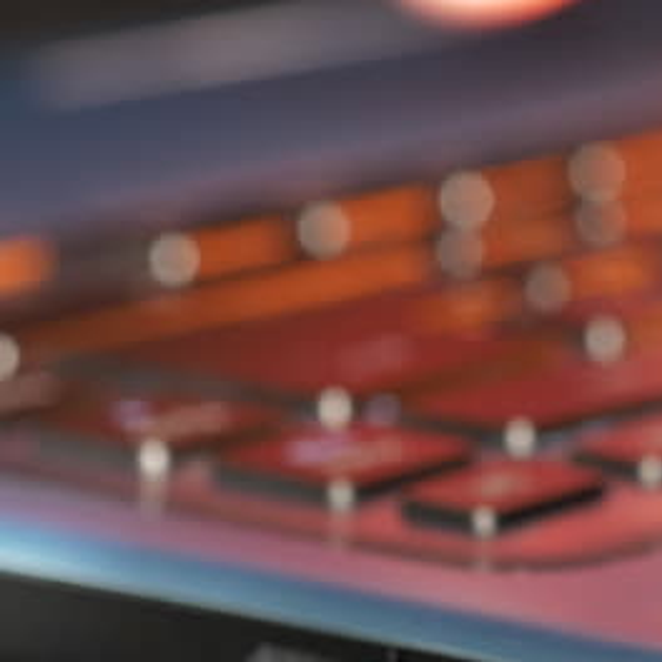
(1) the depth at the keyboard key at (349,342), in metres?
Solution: Looks like 0.329 metres.
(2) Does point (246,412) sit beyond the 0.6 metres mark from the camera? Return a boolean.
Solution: False
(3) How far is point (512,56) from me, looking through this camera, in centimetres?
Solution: Around 41.1 centimetres.
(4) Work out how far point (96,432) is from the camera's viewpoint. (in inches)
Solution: Roughly 11.9 inches.
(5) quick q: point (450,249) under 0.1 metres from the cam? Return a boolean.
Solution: False
